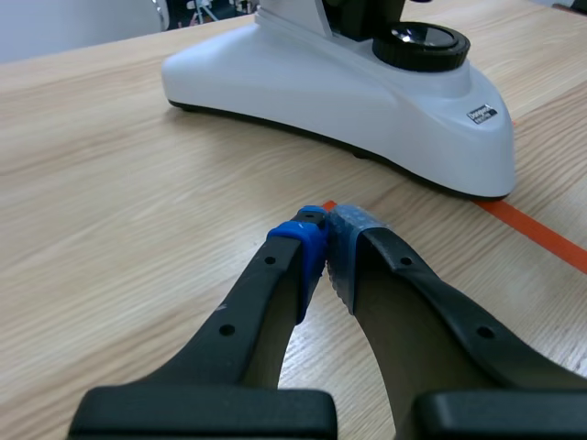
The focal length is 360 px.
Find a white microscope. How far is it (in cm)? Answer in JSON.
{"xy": [390, 87], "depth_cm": 23.8}
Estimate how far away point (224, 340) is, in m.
0.07
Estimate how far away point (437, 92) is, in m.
0.23
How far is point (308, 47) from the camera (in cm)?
27.6
